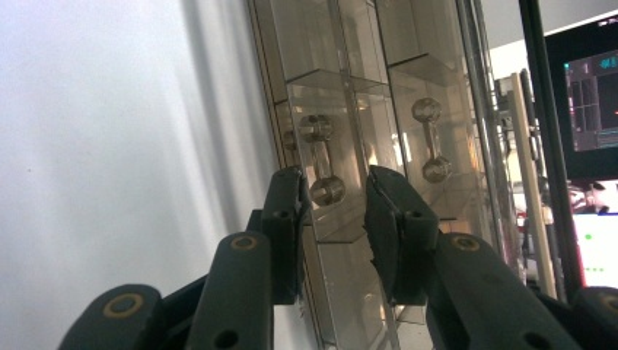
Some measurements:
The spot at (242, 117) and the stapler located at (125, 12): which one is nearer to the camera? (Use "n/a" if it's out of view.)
n/a

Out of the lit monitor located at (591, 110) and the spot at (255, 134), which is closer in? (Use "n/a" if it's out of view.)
the spot at (255, 134)

